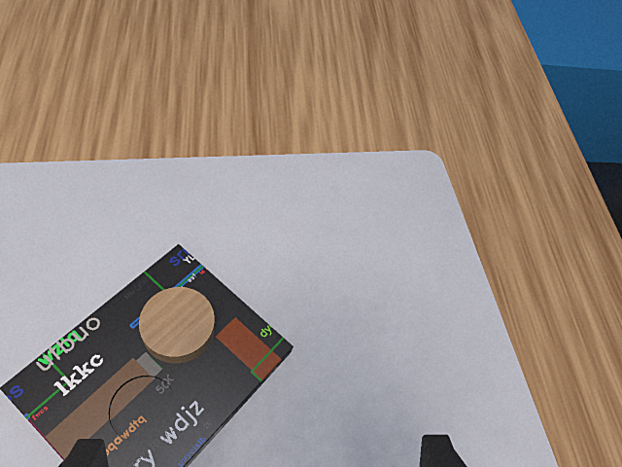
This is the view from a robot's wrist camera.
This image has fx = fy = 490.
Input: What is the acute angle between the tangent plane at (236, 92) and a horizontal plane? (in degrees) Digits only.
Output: 0
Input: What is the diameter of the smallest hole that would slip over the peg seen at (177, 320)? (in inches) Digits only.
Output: 1.4
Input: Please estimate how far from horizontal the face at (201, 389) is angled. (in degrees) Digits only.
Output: 0
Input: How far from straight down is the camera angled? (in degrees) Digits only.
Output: 32
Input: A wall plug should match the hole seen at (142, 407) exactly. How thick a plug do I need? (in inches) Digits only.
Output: 1.2
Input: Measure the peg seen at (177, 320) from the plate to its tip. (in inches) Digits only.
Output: 0.5
